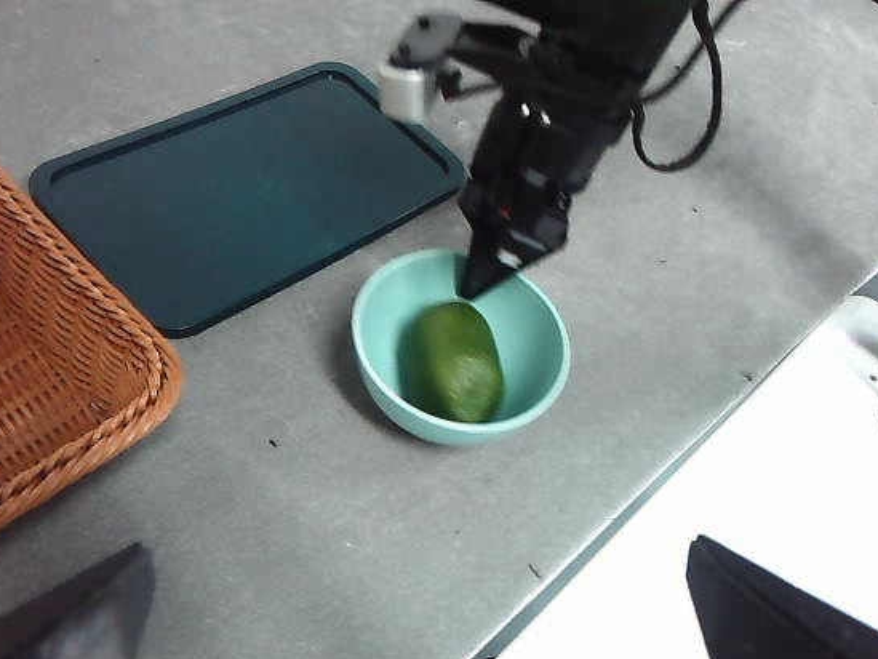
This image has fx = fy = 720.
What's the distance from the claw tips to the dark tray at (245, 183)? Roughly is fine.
roughly 17 inches
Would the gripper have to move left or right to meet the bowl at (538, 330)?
right
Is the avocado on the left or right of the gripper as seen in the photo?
right
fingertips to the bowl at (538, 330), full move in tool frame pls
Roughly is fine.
3 inches to the right, 2 inches down, 12 inches forward
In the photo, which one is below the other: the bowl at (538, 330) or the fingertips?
the fingertips
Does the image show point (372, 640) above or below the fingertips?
below
